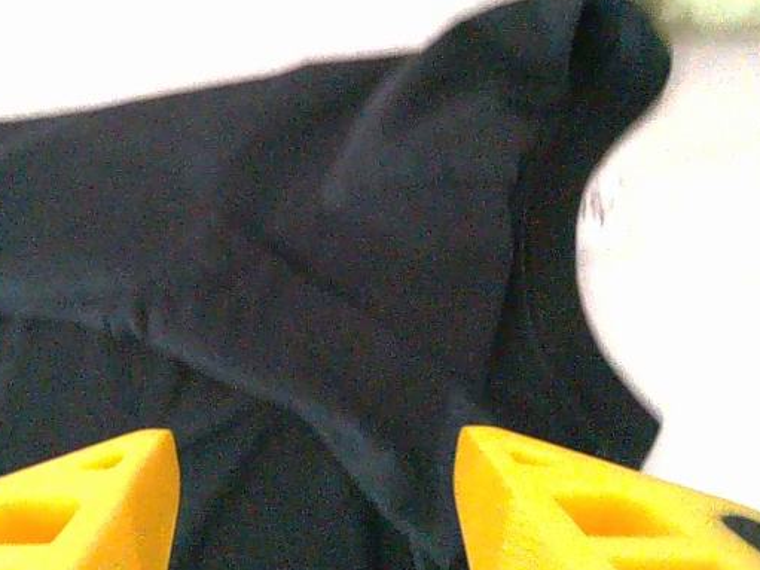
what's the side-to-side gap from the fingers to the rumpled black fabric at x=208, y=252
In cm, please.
5.1 cm to the left
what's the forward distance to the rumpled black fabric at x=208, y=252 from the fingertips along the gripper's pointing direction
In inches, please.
7.6 in
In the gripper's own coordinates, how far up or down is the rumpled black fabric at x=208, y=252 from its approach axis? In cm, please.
6.4 cm down
